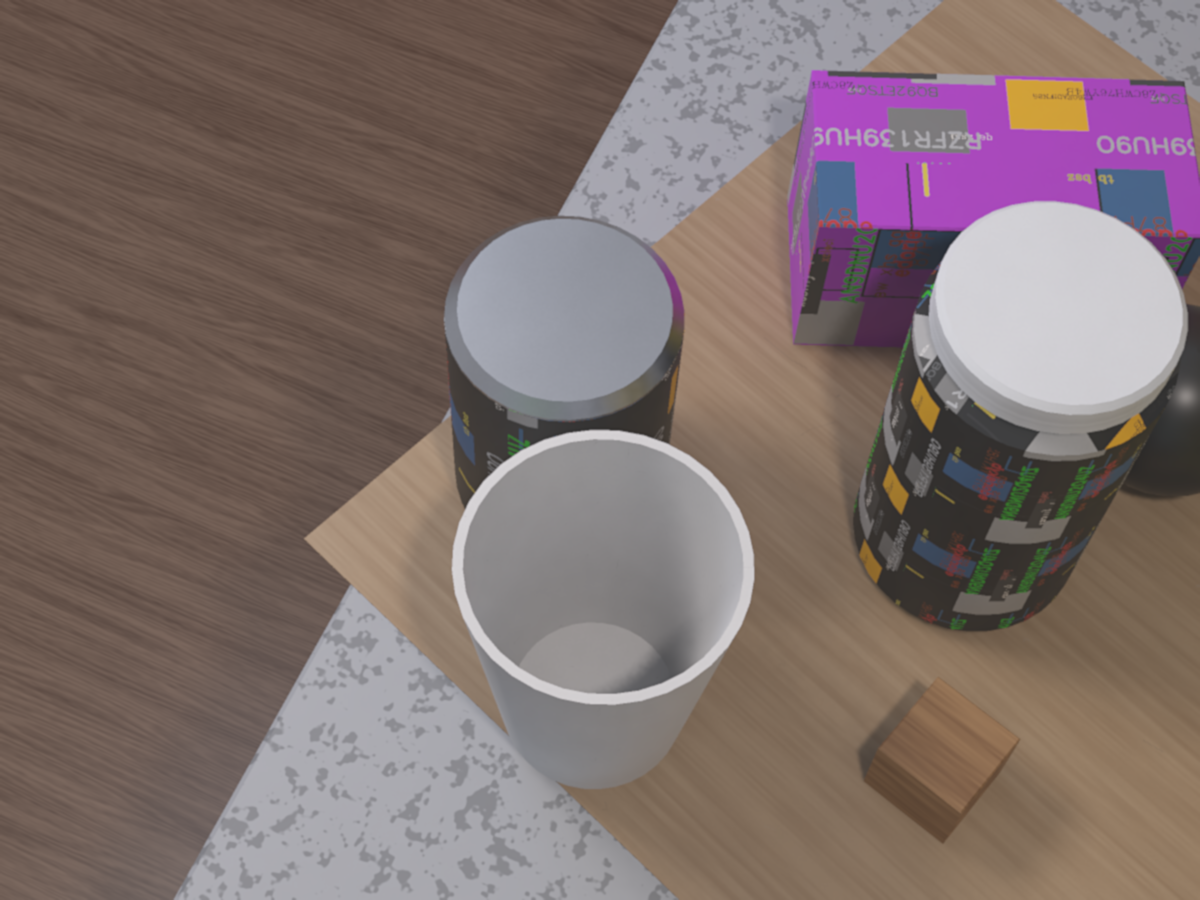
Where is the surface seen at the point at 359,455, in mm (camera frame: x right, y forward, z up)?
(-172, 1438, -4)

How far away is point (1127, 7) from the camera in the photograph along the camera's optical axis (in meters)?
0.822

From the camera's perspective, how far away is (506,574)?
2.053 ft

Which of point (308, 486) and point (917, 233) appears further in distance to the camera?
point (308, 486)

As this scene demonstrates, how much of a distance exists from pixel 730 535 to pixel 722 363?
15.9 cm

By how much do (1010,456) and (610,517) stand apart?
0.127m

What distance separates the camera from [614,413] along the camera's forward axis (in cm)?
60.4

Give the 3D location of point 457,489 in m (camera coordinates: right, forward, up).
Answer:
(-0.050, 0.702, -0.014)

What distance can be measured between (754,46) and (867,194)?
0.497 feet

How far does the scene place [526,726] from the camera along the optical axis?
0.607 m

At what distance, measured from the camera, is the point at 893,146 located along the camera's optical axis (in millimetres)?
688

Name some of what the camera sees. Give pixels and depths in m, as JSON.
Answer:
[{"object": "can", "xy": [558, 341], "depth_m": 0.609}, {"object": "cup", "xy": [600, 598], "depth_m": 0.668}]

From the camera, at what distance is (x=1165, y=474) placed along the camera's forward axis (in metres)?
0.675

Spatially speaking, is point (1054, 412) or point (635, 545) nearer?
point (1054, 412)

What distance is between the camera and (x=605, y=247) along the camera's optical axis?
2.053 feet

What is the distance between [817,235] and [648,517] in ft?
0.403

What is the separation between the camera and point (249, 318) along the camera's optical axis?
148.9 cm
